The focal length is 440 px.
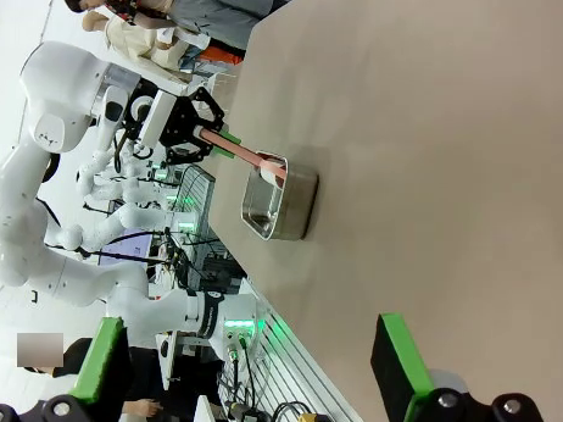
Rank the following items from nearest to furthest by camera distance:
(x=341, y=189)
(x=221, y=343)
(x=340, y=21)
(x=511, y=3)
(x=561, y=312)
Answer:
(x=561, y=312)
(x=511, y=3)
(x=341, y=189)
(x=340, y=21)
(x=221, y=343)

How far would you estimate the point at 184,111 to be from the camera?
63.0cm

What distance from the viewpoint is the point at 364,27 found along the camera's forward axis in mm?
597

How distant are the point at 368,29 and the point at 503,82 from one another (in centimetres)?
29.0

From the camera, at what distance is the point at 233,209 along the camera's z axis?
41.12 inches

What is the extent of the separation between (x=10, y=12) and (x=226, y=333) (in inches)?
172.31

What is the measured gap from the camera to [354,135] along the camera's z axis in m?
0.581

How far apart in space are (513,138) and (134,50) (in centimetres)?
343.4

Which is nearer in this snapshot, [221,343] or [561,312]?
[561,312]

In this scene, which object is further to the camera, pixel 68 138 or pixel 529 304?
pixel 68 138

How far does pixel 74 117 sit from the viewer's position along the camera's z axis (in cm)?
60.5

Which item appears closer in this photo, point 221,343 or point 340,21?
point 340,21

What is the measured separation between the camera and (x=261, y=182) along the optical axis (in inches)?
31.19

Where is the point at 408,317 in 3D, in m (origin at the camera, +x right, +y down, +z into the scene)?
(0.126, 0.104, 0.415)

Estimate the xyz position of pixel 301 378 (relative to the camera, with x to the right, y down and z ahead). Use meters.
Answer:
(0.045, 0.351, 0.883)

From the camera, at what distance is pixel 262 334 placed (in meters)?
1.110

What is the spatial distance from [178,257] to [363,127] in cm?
192.6

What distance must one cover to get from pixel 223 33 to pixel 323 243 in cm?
203.5

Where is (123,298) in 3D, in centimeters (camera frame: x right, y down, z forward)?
(-38.7, 21.5, 102.6)

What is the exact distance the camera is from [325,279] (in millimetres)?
584

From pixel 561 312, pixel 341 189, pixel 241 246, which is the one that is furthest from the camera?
pixel 241 246

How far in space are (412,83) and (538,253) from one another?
25.7cm

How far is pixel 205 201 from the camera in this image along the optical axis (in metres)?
2.313
